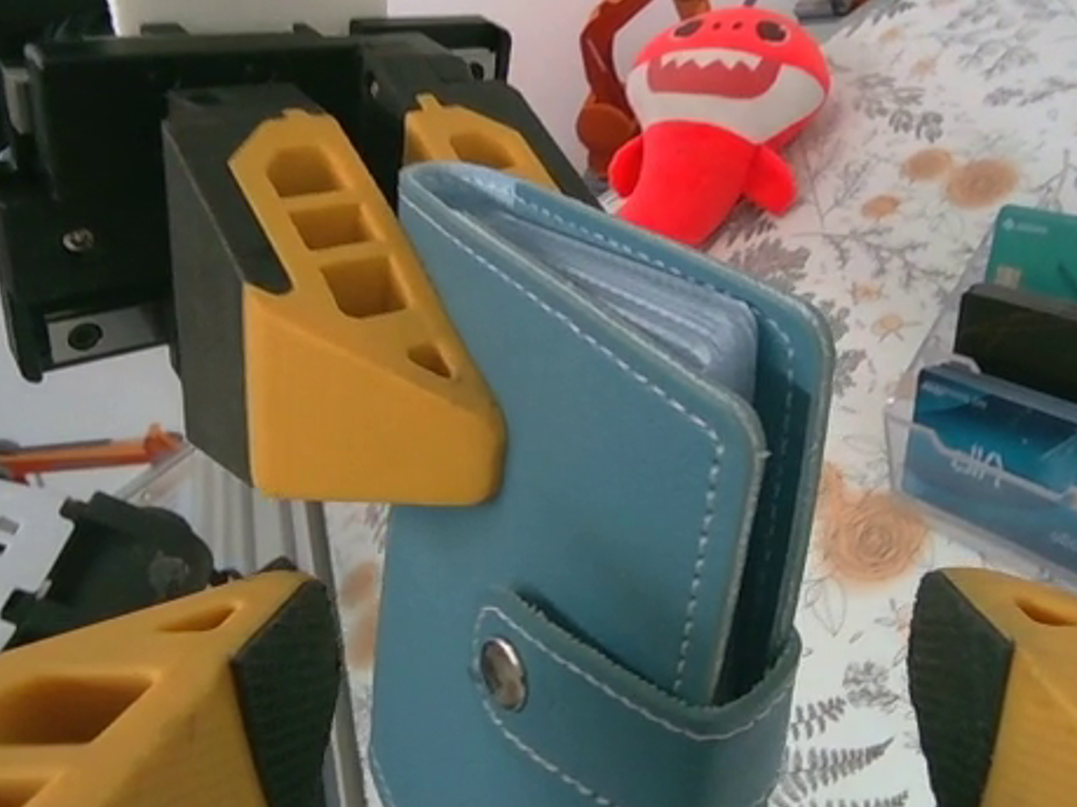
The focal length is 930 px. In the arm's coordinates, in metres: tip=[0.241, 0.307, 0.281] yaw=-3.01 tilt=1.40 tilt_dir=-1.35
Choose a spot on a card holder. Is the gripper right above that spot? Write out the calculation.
Card holder: at (587, 650)
Going straight down, the gripper lands at: (671, 667)
Gap right in the picture ≈ -0.011 m
Gap up in the picture ≈ 0.007 m
Picture right, in the arm's axes = (cos(yaw), sin(yaw)) = (cos(-3.01), sin(-3.01)) = (-0.991, -0.131)
Picture up, in the arm's axes = (-sin(yaw), cos(yaw)) = (0.131, -0.991)
Move = gap right * picture right + gap up * picture up = -0.011 * (-0.991, -0.131) + 0.007 * (0.131, -0.991) = (0.012, -0.005) m
New position = tip + move = (0.241, 0.307) + (0.012, -0.005) = (0.253, 0.302) m
Length of the move = sqrt(0.012^2 + (-0.005)^2) = 0.013 m
Lined up (within 0.02 m)? 0.013 < 0.02, so yes
